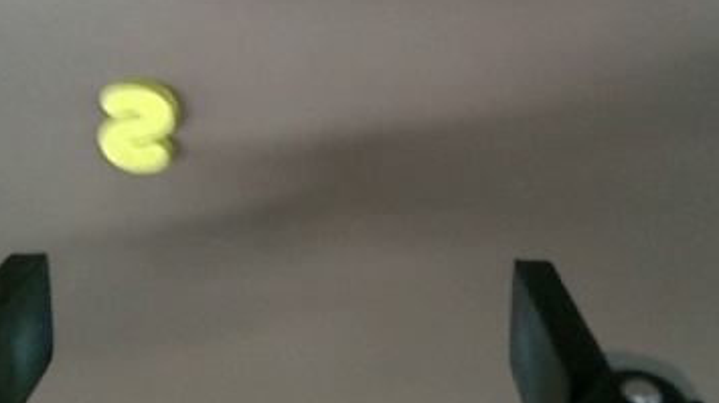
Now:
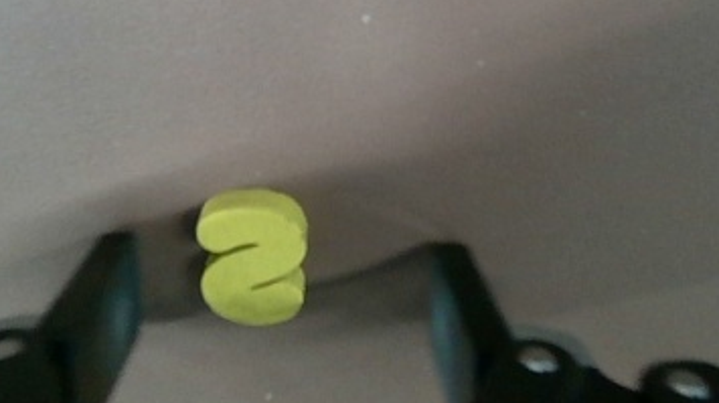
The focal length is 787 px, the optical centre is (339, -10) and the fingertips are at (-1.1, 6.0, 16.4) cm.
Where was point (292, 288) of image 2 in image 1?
[165, 149]
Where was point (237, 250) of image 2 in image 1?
[128, 118]
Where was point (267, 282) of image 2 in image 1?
[147, 143]
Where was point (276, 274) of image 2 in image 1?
[154, 138]
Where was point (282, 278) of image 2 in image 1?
[158, 141]
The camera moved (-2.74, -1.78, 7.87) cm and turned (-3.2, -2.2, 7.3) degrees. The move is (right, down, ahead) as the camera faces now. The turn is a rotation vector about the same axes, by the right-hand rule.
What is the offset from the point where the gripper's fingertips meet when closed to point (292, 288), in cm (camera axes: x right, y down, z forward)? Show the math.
Same point in image 1: (165, 149)
Lens distortion: small
Corrected for the turn = (165, 149) rotated by (3.2, 2.2, -7.3) degrees = (216, 121)
Shift in y = 121 − 288 = -167 px
Pixels from centre = 121 − (-10) = 131 px
Depth = (focal length × move down − pixels from centre × move ahead) / shift = (787 × (-1.78) − 131 × 7.87) / (-167) = (-1400.86 − 1030.97) / (-167) = -2431.83 / (-167) = 14.6 cm
Right of the camera = (x − centre x) × depth / focal length = (292 − 339) × 14.6 / 787 = -0.9 cm
Down from the camera = (y − centre y) × depth / focal length = (288 − (-10)) × 14.6 / 787 = 5.5 cm
From the fingertips = (right, down, depth) − fingertips = (-0.9, 5.5, 14.6) − (-1.1, 6.0, 16.4) = (0.2, -0.5, -1.8) cm
If I closed now, would that point be between the fingertips? yes
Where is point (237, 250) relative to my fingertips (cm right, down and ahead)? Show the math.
Same point in image 1: (128, 118)
Lens distortion: small
Corrected for the turn = (128, 118) rotated by (3.2, 2.2, -7.3) degrees = (176, 96)
Shift in y = 96 − 250 = -154 px
Pixels from centre = 96 − (-10) = 106 px
Depth = (focal length × move down − pixels from centre × move ahead) / shift = (787 × (-1.78) − 106 × 7.87) / (-154) = (-1400.86 − 834.22) / (-154) = -2235.08 / (-154) = 14.5 cm
Right of the camera = (x − centre x) × depth / focal length = (237 − 339) × 14.5 / 787 = -1.9 cm
Down from the camera = (y − centre y) × depth / focal length = (250 − (-10)) × 14.5 / 787 = 4.8 cm
From the fingertips = (right, down, depth) − fingertips = (-1.9, 4.8, 14.5) − (-1.1, 6.0, 16.4) = (-0.8, -1.2, -1.9) cm
If I closed now, would that point be between the fingertips? maybe
